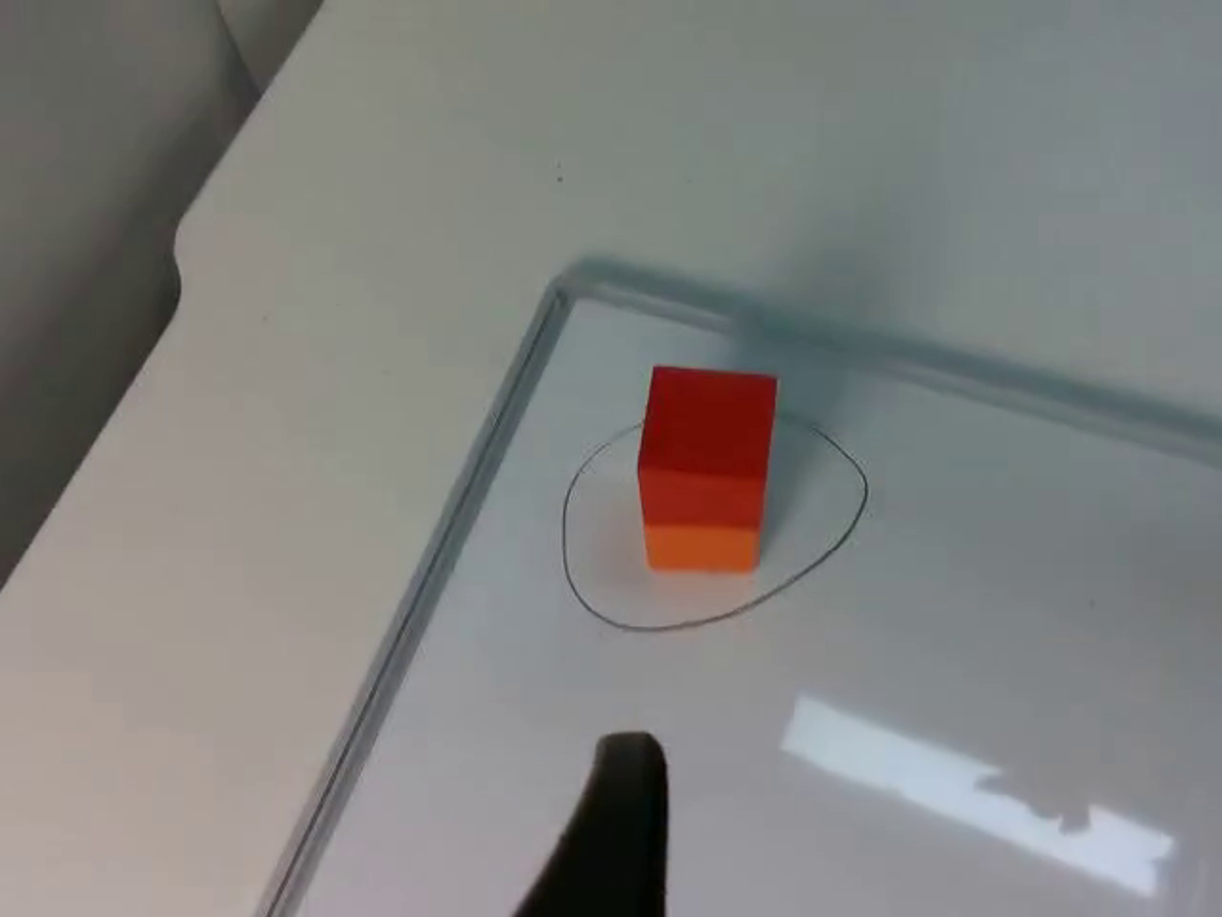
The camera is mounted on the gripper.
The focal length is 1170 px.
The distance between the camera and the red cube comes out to 45.2 cm.
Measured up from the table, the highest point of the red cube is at 10.7 cm.
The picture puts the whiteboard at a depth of 50.7 cm.
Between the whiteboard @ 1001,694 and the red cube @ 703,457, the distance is 17.5 cm.
